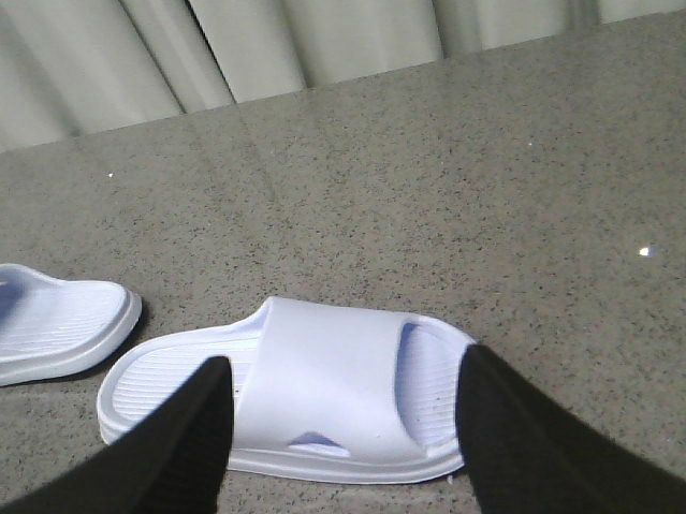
(1) Which is at a greater distance from the camera, the spot at x=74, y=91 or the spot at x=608, y=342?
Solution: spot at x=74, y=91
(2) Along the optical axis, what's the offset from the spot at x=405, y=436 to the spot at x=453, y=219? Measure in mm.
Solution: 148
(3) Camera distance of the spot at x=23, y=223? Measure in mm.
Solution: 586
(4) What distance is the spot at x=327, y=452 from the camera at? Measure in mm.
Solution: 264
(5) Guess how far the spot at x=217, y=43 is from the lens. Measure in mm.
Solution: 612
(6) Measure how far the spot at x=453, y=219 and the spot at x=74, y=91 are from each other. Measure in mm.
Solution: 565
